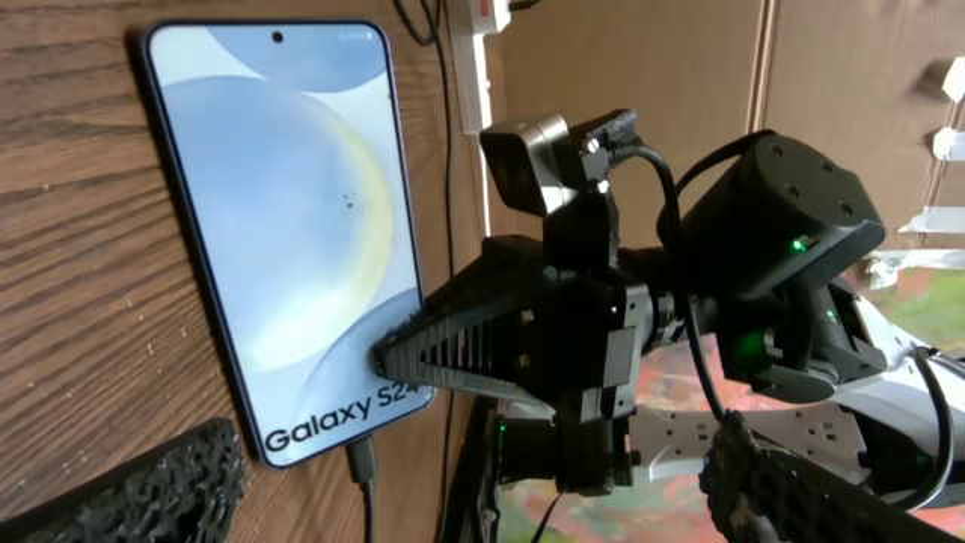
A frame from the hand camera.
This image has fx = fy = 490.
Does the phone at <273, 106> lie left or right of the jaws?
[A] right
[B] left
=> B
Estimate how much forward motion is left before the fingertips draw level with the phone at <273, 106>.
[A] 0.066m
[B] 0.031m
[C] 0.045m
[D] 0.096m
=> D
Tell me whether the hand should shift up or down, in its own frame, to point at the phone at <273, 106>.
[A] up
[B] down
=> A
